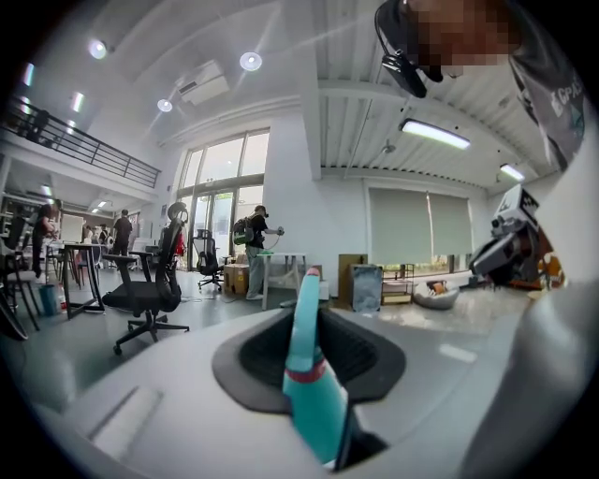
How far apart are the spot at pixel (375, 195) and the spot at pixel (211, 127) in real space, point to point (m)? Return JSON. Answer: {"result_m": 5.50}
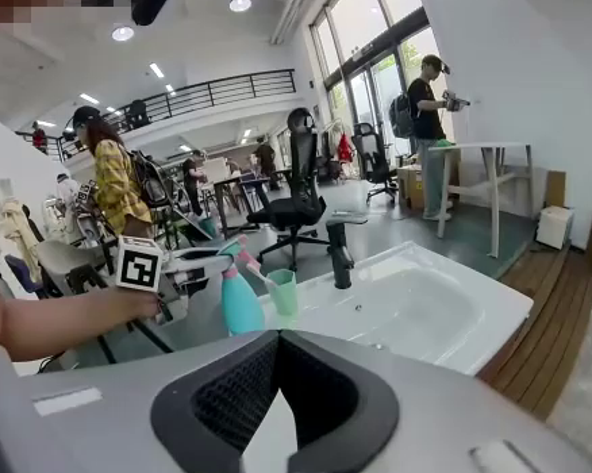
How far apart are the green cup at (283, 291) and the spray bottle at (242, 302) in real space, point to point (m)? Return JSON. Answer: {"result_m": 0.10}
